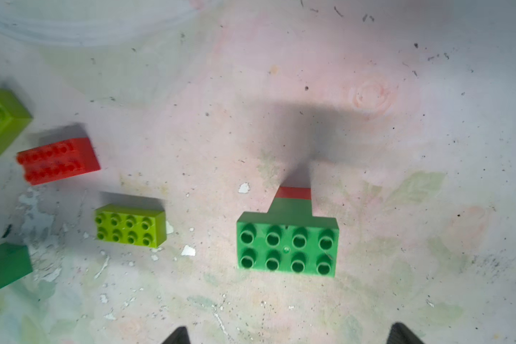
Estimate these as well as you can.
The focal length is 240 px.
Right now, the green brick at 133,226 is 0.214 m from the gripper tips.
